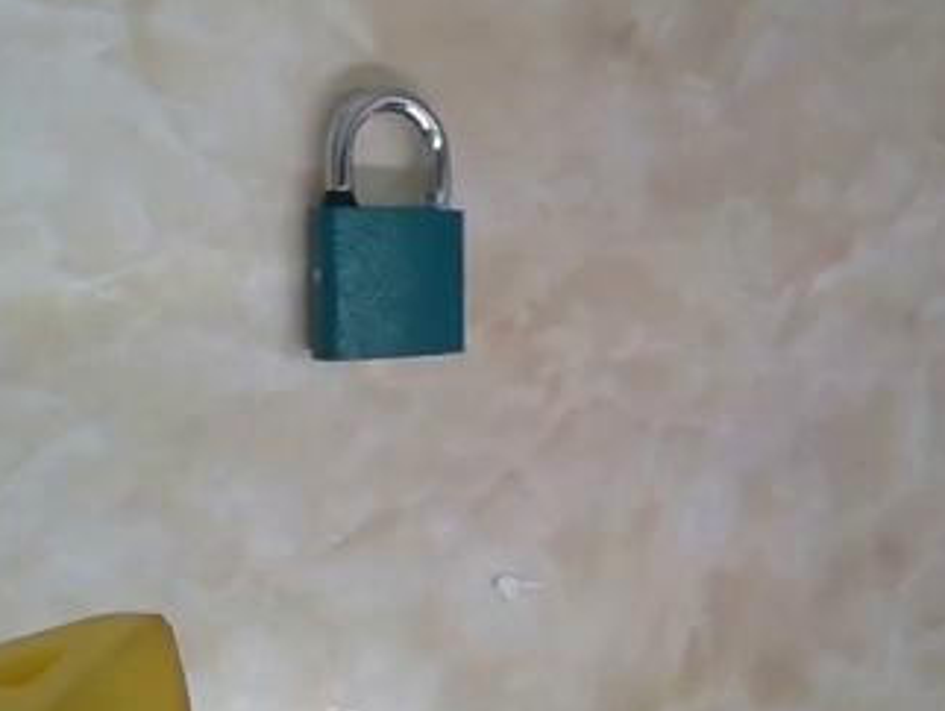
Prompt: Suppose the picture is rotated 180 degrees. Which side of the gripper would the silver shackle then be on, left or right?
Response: Right

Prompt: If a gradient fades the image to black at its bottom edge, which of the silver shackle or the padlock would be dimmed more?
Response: The padlock

